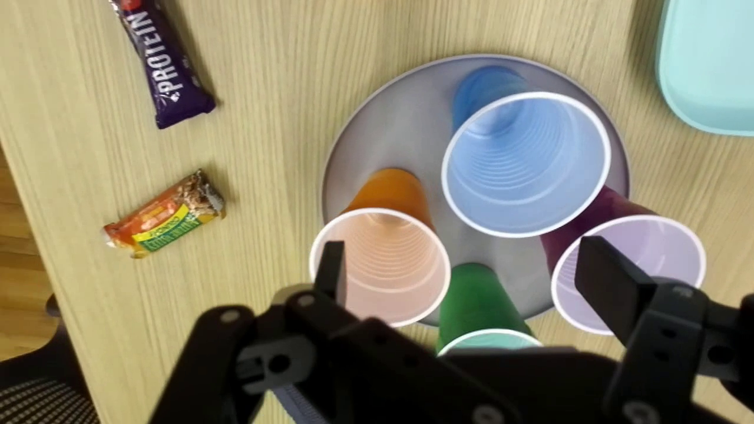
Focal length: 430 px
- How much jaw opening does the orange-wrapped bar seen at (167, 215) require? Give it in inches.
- Approx. 1.7in.
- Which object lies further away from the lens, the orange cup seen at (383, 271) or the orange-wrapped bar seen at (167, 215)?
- The orange-wrapped bar.
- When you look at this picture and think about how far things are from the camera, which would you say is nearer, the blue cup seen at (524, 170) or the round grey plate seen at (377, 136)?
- The blue cup.
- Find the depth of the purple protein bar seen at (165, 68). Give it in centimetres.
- Approx. 32.4cm.
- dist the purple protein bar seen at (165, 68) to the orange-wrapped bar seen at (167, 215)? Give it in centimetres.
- Approx. 13.2cm.
